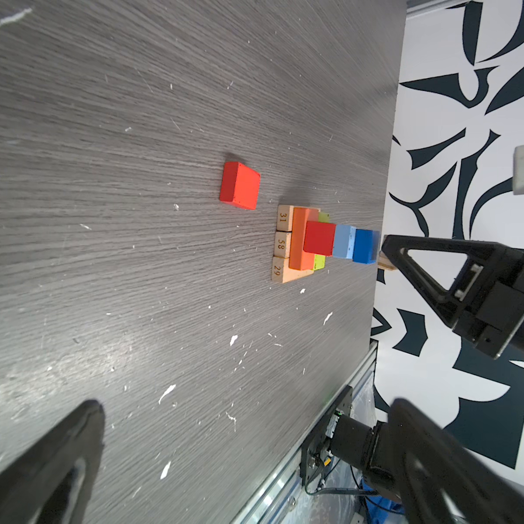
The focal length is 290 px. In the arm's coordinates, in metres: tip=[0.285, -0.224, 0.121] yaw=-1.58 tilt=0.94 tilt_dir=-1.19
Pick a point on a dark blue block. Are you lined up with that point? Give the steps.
Dark blue block: at (367, 241)
Going straight down, the gripper lands at: (82, 330)
Error right in the image ≈ 0.219 m
Error up in the image ≈ 0.031 m
Image right, in the arm's axes = (cos(yaw), sin(yaw)) = (cos(-1.58), sin(-1.58)) = (-0.009, -1.000)
Image up, in the arm's axes = (-sin(yaw), cos(yaw)) = (1.000, -0.009)
Move = error right × image right + error up × image up = 0.219 × (-0.009, -1.000) + 0.031 × (1.000, -0.009) = (0.029, -0.219) m
New position = tip + move = (0.285, -0.224) + (0.029, -0.219) = (0.314, -0.443) m
Length of the move = √(0.029² + (-0.219)²) = 0.221 m
Lined up (within 0.02 m)? 0.221 ≥ 0.02, so no
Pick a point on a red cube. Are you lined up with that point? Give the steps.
Red cube: at (241, 179)
Going straight down, the gripper lands at: (82, 330)
Error right in the image ≈ 0.116 m
Error up in the image ≈ 0.081 m
Image right, in the arm's axes = (cos(yaw), sin(yaw)) = (cos(-1.58), sin(-1.58)) = (-0.009, -1.000)
Image up, in the arm's axes = (-sin(yaw), cos(yaw)) = (1.000, -0.009)
Move = error right × image right + error up × image up = 0.116 × (-0.009, -1.000) + 0.081 × (1.000, -0.009) = (0.080, -0.117) m
New position = tip + move = (0.285, -0.224) + (0.080, -0.117) = (0.365, -0.341) m
Length of the move = √(0.080² + (-0.117)²) = 0.142 m
Lined up (within 0.02 m)? 0.142 ≥ 0.02, so no
